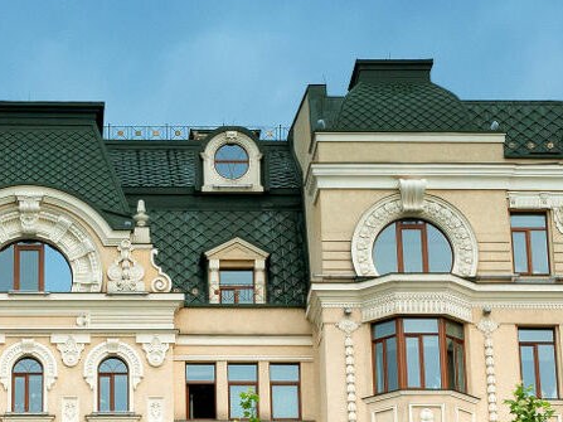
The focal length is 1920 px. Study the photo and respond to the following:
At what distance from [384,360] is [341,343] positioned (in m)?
1.21

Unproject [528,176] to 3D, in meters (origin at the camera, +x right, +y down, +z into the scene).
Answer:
(6.64, -0.91, 52.19)

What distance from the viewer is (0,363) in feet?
164

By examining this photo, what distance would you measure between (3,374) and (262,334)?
23.1 feet

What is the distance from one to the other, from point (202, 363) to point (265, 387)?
1.80 metres

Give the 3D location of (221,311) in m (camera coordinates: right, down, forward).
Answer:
(-1.62, 2.71, 51.58)

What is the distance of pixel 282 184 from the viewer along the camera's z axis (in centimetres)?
5527

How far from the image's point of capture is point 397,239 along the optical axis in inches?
2024

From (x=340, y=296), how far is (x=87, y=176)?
7927mm

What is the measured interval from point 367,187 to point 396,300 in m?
3.52

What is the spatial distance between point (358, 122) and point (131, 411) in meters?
9.98

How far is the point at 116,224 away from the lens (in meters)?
51.5

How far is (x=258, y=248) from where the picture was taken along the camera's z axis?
5276 centimetres

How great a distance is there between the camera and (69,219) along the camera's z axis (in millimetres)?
51224

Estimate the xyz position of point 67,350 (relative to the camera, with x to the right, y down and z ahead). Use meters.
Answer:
(-5.62, 3.67, 50.11)

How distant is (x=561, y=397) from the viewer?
165 ft

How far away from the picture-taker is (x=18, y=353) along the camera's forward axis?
50007mm

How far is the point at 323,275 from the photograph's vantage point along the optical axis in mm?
50482
